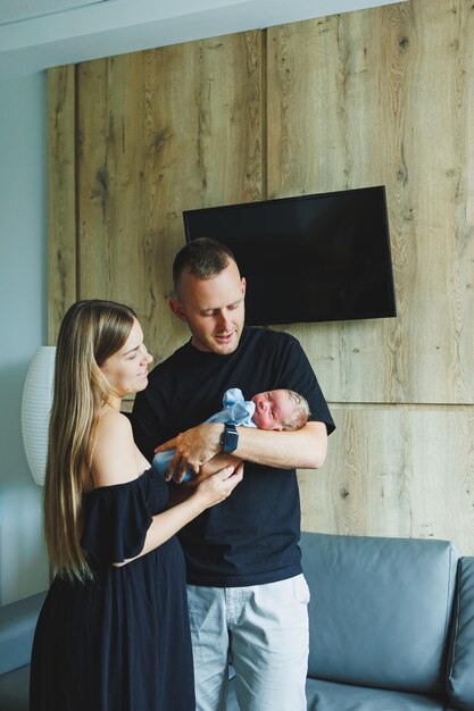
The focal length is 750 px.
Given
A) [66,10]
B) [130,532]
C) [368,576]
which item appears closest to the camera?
[130,532]

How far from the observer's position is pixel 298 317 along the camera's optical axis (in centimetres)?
302

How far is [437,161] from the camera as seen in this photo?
2846mm

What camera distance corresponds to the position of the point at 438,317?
284cm

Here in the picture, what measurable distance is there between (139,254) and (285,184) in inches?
29.5

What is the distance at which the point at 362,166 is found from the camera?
297cm

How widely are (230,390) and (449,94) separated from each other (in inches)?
65.7

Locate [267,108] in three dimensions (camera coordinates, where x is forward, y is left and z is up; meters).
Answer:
(3.14, -0.13, 1.03)

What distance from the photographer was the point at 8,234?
12.3 ft

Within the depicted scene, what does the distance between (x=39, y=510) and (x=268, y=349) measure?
2.11m

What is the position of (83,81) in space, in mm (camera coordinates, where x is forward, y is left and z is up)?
(3516, 716, 1281)

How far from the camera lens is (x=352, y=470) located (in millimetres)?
2967

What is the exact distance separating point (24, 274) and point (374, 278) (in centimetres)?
179

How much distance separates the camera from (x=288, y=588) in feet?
5.99

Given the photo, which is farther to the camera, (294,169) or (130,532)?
(294,169)

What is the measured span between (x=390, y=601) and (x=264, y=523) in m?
1.01

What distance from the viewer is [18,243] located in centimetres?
372

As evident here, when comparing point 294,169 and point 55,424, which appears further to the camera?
point 294,169

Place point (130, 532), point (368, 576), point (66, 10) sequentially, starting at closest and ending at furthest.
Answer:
point (130, 532)
point (368, 576)
point (66, 10)

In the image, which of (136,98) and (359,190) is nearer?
(359,190)

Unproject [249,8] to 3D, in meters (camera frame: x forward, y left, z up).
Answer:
(3.01, -0.05, 1.39)

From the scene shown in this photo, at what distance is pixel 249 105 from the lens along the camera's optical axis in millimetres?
3189

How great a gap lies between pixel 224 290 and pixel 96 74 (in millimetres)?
2065
